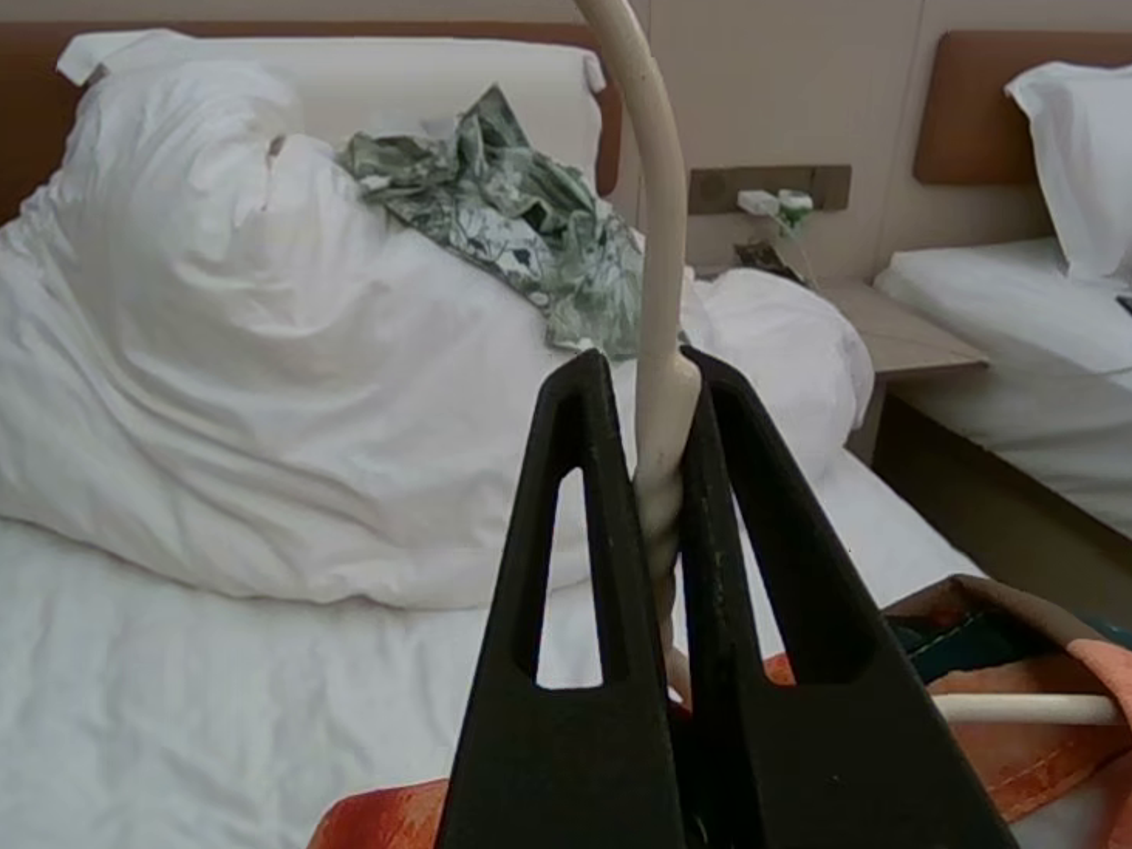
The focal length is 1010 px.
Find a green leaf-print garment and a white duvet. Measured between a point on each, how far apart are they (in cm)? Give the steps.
Green leaf-print garment: pixel (494, 201), depth: about 99.2 cm
White duvet: pixel (212, 382), depth: about 92.6 cm
Gap across the image: about 31.3 cm
Depth gap = 99.2 - 92.6 = 6.6 cm
Straight-line distance = sqrt(gap across the image^2 + depth gap^2) = sqrt(31.3^2 + 6.6^2) = 32.0 cm
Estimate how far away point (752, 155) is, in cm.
190.1
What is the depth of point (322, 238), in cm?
92.8
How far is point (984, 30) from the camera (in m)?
1.932
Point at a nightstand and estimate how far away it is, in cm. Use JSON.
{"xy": [919, 351], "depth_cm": 175.4}
